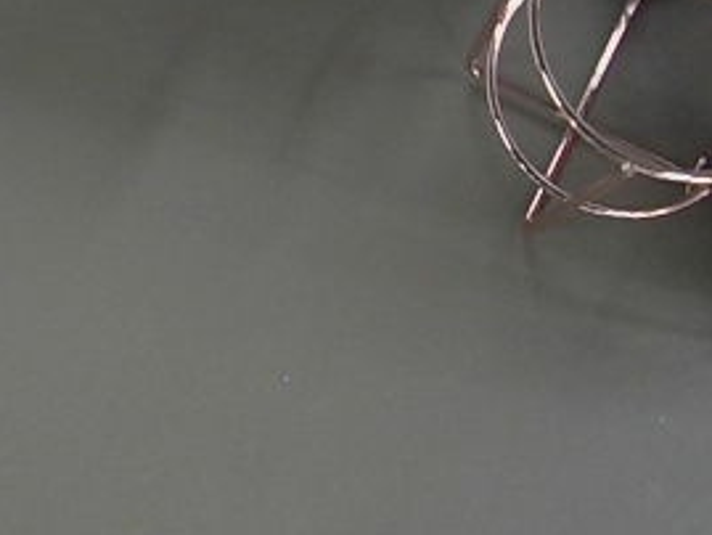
pixel <183, 398> range from camera: 43cm.
viewer distance to pixel <173, 512>: 42cm.
pixel <697, 54> depth from viewpoint: 46cm.
camera range to pixel <93, 35>: 44cm.
